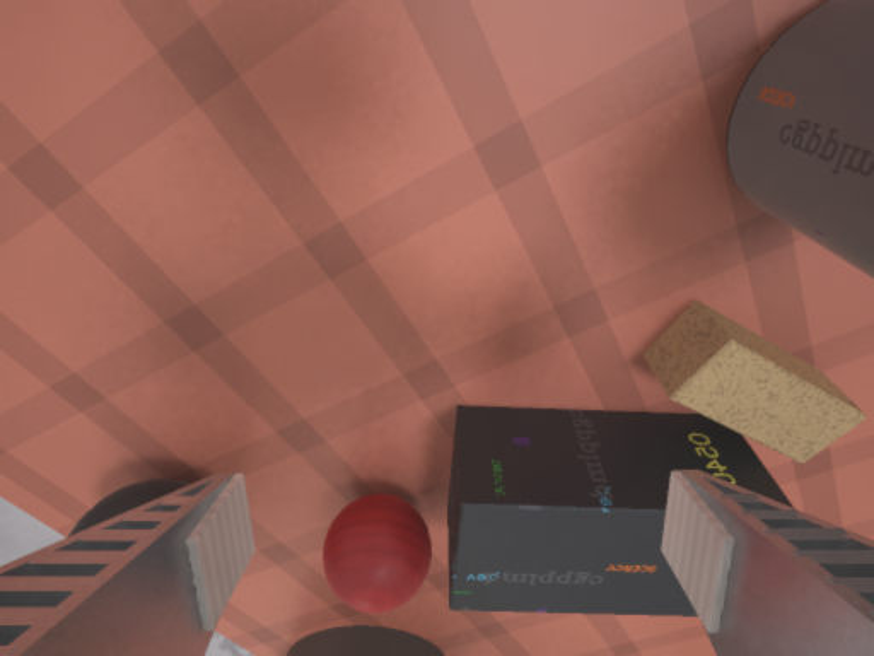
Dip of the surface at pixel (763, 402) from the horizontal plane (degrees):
0
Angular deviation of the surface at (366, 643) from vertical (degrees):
0
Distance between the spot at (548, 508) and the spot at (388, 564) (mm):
66
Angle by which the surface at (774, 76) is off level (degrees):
90
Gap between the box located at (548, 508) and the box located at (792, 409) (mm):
6
